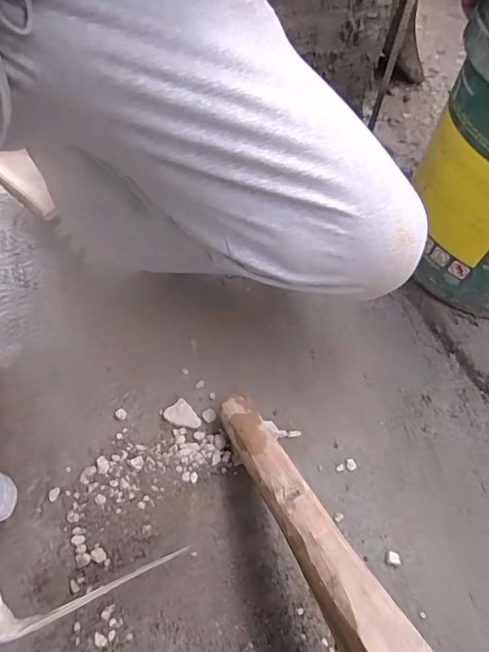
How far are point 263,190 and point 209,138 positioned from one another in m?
0.064

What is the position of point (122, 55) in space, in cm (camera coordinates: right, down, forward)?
(-8.8, -19.5, 32.8)

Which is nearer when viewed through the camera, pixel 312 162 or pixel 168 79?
pixel 168 79

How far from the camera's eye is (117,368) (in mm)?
574

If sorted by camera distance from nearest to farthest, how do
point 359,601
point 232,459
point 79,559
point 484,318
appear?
point 359,601 < point 79,559 < point 232,459 < point 484,318

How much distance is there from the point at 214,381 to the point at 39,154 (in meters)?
0.359

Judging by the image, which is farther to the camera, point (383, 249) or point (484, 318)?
point (484, 318)

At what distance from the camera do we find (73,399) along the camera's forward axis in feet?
1.816

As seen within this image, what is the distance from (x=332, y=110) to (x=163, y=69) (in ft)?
0.530

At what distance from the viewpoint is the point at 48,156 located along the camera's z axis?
566 mm

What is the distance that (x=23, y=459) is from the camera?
506 millimetres

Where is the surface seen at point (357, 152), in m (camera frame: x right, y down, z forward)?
(0.104, -0.159, 0.417)

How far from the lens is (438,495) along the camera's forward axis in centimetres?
52.8

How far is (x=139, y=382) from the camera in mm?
566

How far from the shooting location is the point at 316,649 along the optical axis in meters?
0.431

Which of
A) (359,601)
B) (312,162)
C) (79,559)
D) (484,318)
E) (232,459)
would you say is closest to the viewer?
(359,601)

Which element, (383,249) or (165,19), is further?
(383,249)

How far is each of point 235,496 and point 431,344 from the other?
1.134 feet

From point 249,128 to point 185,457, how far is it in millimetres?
346

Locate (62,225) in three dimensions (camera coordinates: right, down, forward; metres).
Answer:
(-0.240, -0.133, 0.601)

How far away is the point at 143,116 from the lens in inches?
13.98

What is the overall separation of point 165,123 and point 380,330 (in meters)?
0.420

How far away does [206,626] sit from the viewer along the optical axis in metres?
0.435
